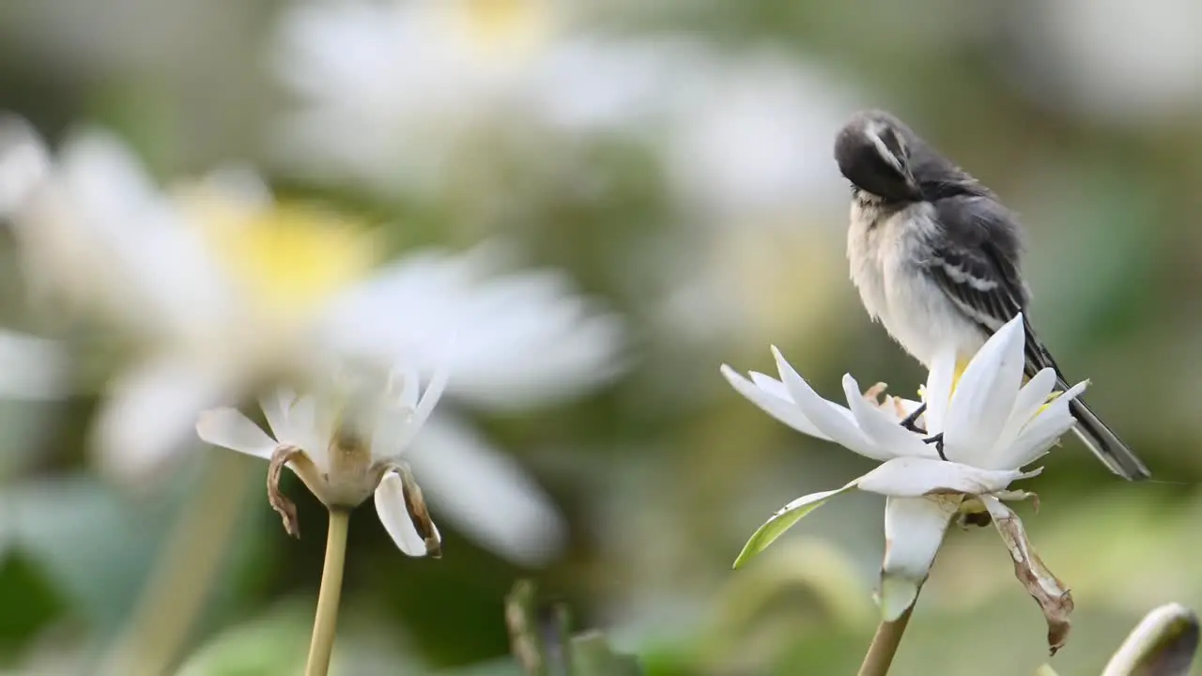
grip width for the white daisy-like flower near (934, 460) (centimeters) = 11.0
the white daisy-like flower near (934, 460) camera range (centimeters) = 77.4
